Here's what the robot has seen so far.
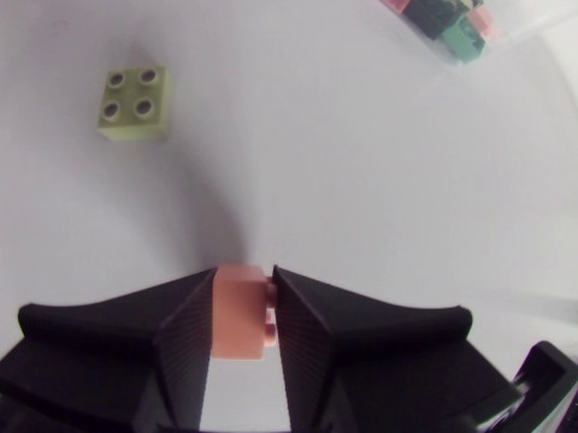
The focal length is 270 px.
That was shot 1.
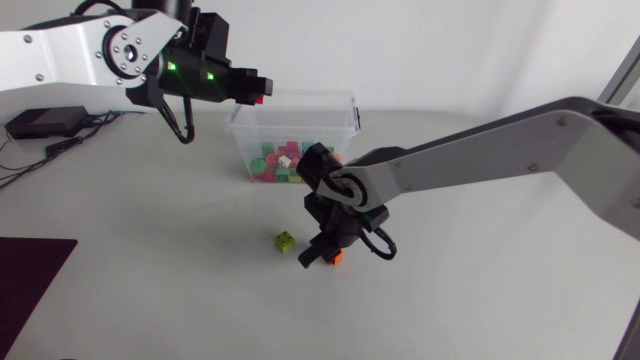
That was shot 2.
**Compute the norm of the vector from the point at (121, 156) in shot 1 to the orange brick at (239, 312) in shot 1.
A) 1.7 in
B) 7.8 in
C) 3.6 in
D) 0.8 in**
C

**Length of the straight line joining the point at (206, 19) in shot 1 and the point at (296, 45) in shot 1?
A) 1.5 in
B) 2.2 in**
B

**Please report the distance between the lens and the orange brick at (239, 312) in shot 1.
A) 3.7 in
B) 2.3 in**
A

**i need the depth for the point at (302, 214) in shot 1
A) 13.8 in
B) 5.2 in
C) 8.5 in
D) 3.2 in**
B

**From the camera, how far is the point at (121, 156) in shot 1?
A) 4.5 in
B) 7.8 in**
A

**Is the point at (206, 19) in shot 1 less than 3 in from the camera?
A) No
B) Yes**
A

